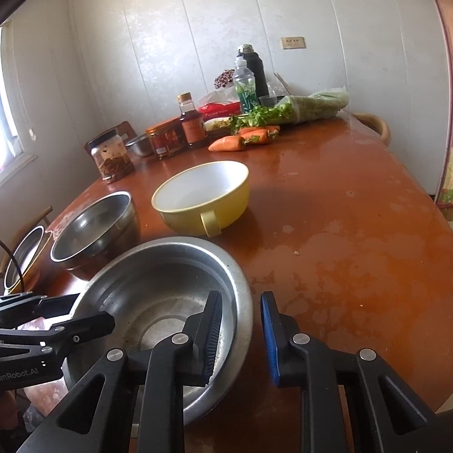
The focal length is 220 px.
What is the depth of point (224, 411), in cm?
10.2
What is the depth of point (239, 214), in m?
0.222
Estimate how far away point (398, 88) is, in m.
0.758
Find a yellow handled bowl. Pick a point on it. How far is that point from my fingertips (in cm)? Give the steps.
Where the fingertips would meet: at (245, 300), depth ≈ 12.9 cm
Yellow handled bowl: at (216, 204), depth ≈ 19.2 cm
Forward = object depth - fingertip depth = 19.2 - 12.9 = 6.3 cm
Right of the fingertips ≈ -2.5 cm
Down from the fingertips ≈ -6.9 cm
Distance = √(forward² + right² + down²) = √(6.3² + (-2.5)² + (-6.9)²) = 9.7 cm
